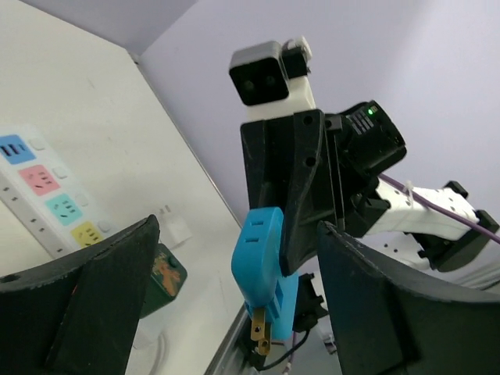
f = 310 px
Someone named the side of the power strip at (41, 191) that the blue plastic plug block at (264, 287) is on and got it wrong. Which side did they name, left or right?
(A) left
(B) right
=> (A) left
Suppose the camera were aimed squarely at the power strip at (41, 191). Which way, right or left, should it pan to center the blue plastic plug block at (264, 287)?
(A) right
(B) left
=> (A) right
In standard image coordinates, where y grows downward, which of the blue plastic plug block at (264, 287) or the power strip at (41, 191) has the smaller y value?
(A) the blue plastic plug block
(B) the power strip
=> (B) the power strip
